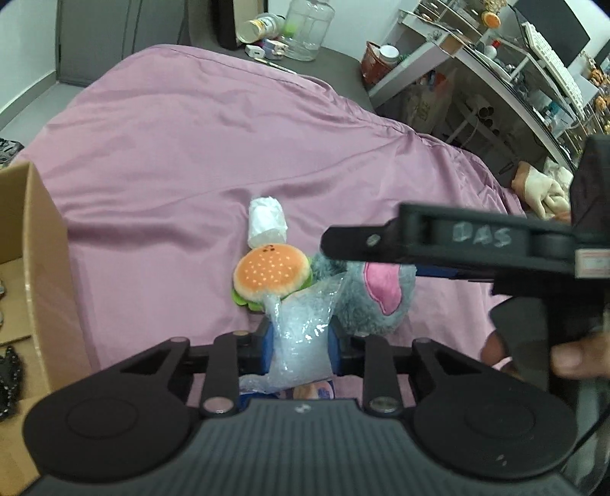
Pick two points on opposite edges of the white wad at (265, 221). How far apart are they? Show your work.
Actual size ≈ 3.1 cm
Edge pixels: (248, 224), (284, 218)
Apparent size = √((284 - 248)² + (224 - 218)²) = 36 px
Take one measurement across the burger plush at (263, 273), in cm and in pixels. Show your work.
Actual size ≈ 6.0 cm
Edge pixels: (233, 285), (308, 258)
Apparent size = √((308 - 233)² + (285 - 258)²) = 80 px
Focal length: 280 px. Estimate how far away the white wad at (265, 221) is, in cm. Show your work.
Distance from the camera = focal length × actual size / apparent size = 280 × 3.1 / 36 = 24.1 cm
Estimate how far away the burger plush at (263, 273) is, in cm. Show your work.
Distance from the camera = focal length × actual size / apparent size = 280 × 6.0 / 80 = 21.0 cm
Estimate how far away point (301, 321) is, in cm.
14.1
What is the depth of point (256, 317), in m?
0.217
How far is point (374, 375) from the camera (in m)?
0.075
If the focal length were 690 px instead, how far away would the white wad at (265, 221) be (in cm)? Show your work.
Distance from the camera = focal length × actual size / apparent size = 690 × 3.1 / 36 = 59.4 cm
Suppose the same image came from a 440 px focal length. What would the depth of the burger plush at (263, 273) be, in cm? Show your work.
Distance from the camera = focal length × actual size / apparent size = 440 × 6.0 / 80 = 33.0 cm
